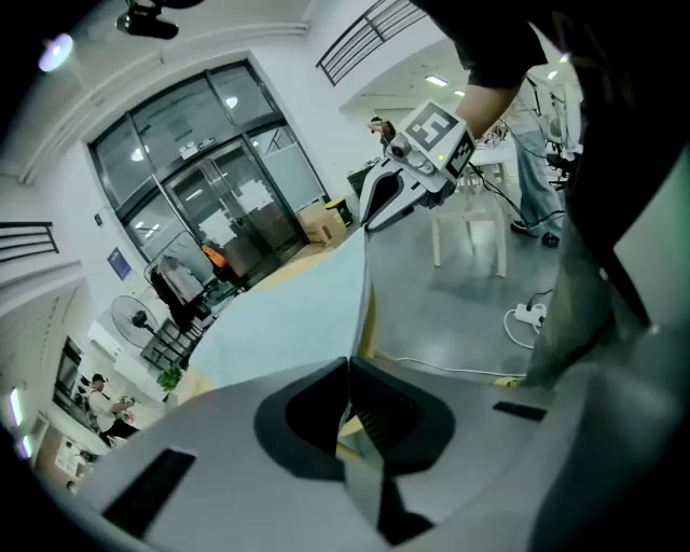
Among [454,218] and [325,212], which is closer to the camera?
[454,218]

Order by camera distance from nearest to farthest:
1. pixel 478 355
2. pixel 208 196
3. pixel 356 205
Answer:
pixel 478 355 < pixel 208 196 < pixel 356 205

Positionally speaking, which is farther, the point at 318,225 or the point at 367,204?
the point at 318,225

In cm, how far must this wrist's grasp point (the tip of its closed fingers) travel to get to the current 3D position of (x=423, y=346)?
91.0

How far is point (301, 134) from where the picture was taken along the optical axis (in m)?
2.50

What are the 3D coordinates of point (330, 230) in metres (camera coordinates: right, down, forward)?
(-0.265, -0.807, 2.666)

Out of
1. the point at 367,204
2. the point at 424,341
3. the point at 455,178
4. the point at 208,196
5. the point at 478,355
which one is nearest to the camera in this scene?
the point at 455,178

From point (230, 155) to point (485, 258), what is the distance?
12.751 feet

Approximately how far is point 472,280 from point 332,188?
314.9 centimetres

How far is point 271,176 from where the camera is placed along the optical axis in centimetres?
261.4

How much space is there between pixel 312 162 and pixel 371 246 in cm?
240.3

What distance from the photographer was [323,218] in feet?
8.39

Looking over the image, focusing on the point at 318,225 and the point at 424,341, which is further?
the point at 318,225

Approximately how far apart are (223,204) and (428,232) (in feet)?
10.50

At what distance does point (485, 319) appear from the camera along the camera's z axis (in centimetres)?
75.3

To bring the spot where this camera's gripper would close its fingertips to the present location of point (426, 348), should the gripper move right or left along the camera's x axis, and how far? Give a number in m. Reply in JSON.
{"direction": "right", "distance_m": 0.440}

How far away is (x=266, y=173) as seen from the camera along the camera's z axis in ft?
8.35

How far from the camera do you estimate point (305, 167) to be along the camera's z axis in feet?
9.79

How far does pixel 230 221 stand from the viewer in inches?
95.04

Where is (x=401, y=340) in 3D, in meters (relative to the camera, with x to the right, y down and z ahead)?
(0.338, 0.380, 0.931)

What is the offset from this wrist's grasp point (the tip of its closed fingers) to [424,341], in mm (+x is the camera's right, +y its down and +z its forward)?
(444, 313, 747)

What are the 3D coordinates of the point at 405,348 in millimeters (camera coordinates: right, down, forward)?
(348, 414, 877)

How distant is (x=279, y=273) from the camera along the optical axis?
22.38 inches

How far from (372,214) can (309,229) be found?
109.07 inches

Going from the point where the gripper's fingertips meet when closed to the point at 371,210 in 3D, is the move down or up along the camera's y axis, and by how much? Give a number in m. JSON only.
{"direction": "up", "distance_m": 0.162}

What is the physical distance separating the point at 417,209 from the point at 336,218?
132.3 centimetres

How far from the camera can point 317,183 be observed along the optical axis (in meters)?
3.22
